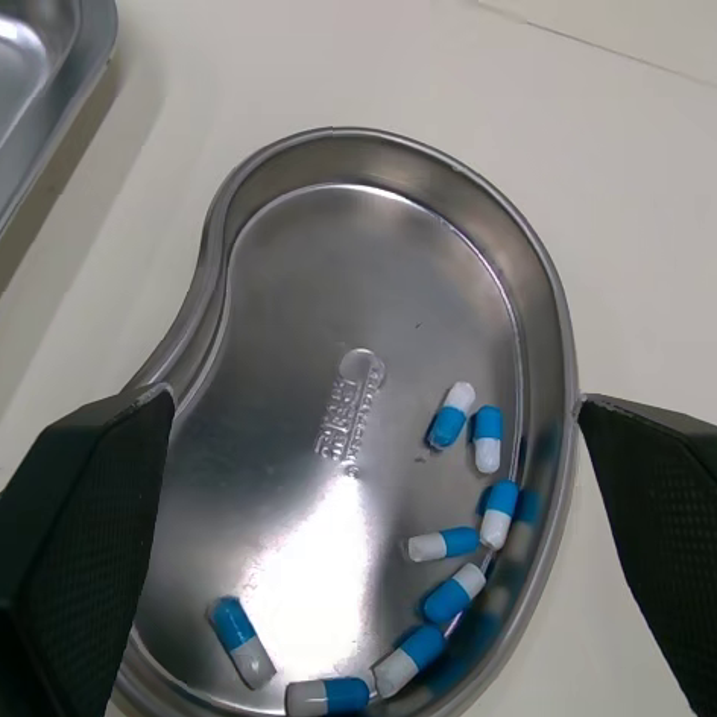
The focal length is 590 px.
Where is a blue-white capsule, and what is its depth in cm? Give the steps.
Position in the image: (324, 698)
Edge pixels: (285, 701), (370, 692)
Apparent span = sqrt((370 - 285)**2 + (701 - 692)**2) = 85 px
Physical span ~ 2.0 cm
Depth = focal length * physical span / apparent span = 590 * 2.0 / 85 = 13.9 cm
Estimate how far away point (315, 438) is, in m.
0.17
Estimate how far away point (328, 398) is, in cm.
17.9
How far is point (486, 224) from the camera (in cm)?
19.7
